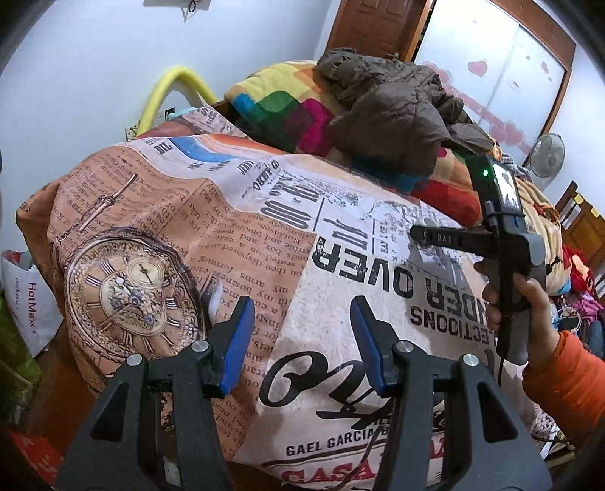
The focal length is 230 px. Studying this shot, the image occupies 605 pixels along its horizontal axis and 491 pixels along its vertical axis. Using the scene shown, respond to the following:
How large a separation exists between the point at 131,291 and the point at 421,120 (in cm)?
44.0

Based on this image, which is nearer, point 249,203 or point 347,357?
point 347,357

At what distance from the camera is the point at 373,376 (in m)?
0.063

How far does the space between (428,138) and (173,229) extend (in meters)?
0.385

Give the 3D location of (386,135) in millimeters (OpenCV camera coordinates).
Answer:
(140, -183, 343)

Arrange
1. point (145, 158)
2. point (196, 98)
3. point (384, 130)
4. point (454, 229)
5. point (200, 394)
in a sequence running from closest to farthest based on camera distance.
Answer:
1. point (200, 394)
2. point (454, 229)
3. point (145, 158)
4. point (384, 130)
5. point (196, 98)

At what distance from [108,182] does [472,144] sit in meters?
0.685

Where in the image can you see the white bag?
(28,302)

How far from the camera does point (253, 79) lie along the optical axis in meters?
0.552

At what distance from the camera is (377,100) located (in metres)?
0.324

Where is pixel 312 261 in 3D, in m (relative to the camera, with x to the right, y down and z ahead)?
(0.009, 0.018, 0.231)

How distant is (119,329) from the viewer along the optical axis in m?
0.129

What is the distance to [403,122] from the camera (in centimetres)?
31.9

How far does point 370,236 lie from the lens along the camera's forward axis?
27.8 centimetres

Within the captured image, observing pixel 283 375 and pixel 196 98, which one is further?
pixel 196 98

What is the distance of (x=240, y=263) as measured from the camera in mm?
210

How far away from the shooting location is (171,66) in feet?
2.352

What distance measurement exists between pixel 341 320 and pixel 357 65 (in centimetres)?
57.6
